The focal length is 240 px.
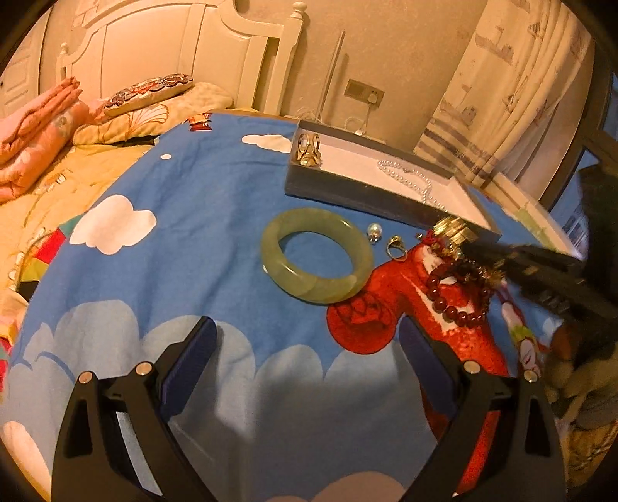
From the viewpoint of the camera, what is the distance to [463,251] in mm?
165

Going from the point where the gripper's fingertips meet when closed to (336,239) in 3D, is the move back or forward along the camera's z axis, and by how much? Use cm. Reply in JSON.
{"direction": "forward", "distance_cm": 6.0}

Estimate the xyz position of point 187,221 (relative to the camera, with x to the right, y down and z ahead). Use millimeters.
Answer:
(-93, -26, 166)

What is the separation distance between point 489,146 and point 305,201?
721 millimetres

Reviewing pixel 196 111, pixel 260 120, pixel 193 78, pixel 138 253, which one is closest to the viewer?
pixel 138 253

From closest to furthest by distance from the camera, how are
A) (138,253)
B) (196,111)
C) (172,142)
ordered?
1. (138,253)
2. (172,142)
3. (196,111)

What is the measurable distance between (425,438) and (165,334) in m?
0.16

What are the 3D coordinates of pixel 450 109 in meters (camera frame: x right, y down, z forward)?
(0.540, -0.549, 0.662)

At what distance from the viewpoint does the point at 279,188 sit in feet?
0.74

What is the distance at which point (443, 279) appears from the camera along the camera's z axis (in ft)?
0.64

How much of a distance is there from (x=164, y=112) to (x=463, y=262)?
0.84 m

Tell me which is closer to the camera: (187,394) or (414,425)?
(187,394)

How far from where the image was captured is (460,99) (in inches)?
23.87

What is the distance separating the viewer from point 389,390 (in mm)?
116

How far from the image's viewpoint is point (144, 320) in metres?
0.11

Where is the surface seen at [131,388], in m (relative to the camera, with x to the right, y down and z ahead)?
(-0.057, 0.044, 0.052)

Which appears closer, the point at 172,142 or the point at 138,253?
the point at 138,253

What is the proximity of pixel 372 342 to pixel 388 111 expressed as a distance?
1.15 m

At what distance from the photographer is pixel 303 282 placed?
13.8 cm

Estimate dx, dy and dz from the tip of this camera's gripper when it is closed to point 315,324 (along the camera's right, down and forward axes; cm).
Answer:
(0.5, 0.7, 0.7)

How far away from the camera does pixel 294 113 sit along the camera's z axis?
0.98m

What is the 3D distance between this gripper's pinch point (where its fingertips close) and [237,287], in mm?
46

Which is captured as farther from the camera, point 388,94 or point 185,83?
point 388,94

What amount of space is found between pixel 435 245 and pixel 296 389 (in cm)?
19.5

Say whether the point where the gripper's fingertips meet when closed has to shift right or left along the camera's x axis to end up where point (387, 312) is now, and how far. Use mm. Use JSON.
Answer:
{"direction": "right", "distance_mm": 56}

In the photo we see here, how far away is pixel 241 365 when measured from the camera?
108 mm

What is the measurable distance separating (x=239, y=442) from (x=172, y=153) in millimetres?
273
